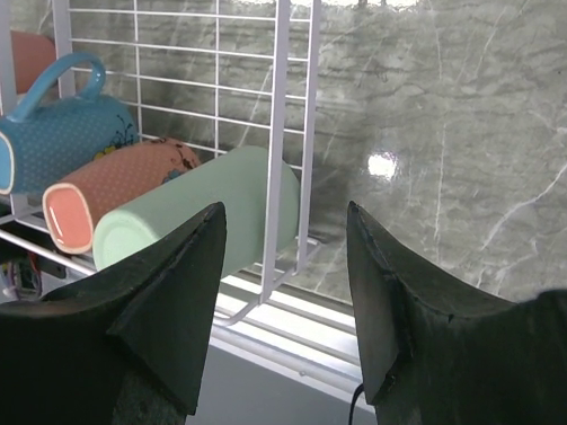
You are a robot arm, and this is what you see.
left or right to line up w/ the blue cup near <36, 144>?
left
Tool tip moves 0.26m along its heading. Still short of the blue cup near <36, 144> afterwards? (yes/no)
no
